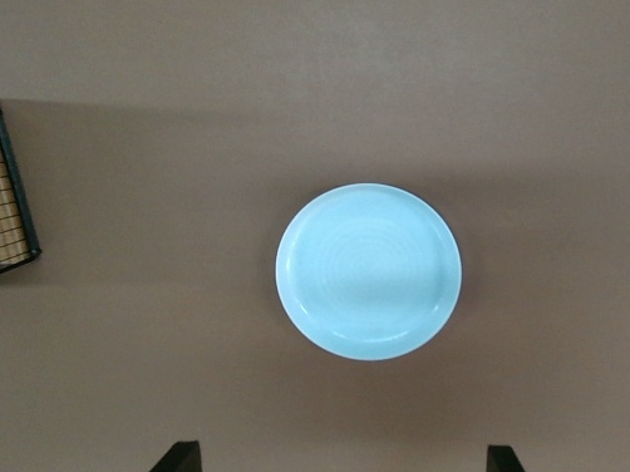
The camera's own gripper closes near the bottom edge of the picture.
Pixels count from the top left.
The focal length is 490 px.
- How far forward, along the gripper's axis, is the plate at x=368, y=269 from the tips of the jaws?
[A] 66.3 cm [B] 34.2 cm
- B
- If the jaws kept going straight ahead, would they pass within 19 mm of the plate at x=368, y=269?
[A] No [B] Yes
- A
